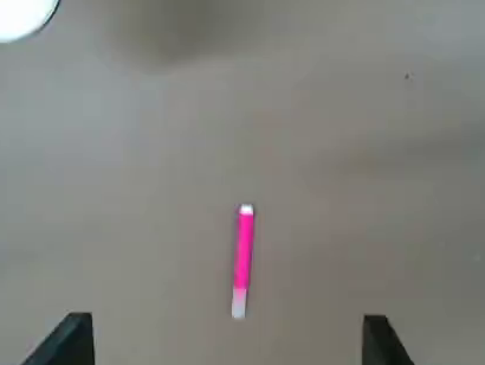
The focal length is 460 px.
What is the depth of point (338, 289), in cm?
53.2
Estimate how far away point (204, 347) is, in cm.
55.0
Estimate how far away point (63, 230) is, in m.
0.528
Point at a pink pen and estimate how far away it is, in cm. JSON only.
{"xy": [246, 218], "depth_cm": 51.0}
